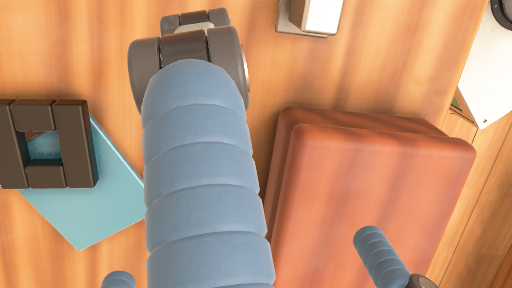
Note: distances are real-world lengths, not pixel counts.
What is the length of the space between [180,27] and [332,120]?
265 mm

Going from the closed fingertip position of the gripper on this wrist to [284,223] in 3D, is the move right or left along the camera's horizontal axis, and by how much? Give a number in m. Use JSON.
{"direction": "right", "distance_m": 0.035}

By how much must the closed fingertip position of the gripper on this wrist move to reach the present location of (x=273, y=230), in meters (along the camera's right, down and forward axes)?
(0.026, 0.055, 0.176)

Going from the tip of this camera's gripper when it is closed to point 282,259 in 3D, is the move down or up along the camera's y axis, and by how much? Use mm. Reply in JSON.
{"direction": "down", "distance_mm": 79}

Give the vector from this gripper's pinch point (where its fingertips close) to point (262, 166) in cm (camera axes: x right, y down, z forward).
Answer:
(1.7, -0.1, 22.8)

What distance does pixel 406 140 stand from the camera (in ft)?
1.015

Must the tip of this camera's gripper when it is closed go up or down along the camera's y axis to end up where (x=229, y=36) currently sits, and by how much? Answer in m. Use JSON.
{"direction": "up", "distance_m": 0.042}

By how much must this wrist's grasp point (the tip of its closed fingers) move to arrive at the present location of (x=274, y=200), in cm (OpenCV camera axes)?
(2.8, 2.9, 18.6)

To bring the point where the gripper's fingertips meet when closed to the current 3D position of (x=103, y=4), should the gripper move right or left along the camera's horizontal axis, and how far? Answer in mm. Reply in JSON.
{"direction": "left", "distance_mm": 118}

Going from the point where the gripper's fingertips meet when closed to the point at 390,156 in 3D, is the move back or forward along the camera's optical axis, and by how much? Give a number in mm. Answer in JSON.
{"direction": "forward", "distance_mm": 132}

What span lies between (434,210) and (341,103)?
5.15 inches

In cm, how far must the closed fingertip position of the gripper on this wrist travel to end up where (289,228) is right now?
16.6

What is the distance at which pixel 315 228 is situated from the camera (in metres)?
0.330

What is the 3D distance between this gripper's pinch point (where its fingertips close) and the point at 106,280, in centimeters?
7.2

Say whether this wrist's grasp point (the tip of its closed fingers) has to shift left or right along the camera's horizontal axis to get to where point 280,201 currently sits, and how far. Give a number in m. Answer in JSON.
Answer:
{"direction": "right", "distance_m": 0.031}

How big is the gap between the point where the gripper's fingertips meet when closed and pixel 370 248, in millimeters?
67

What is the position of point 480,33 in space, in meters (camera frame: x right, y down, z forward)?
(0.542, -0.267, 0.914)

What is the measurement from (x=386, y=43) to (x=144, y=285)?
0.382 m

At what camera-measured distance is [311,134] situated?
0.296 meters

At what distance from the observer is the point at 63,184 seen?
1.176 ft
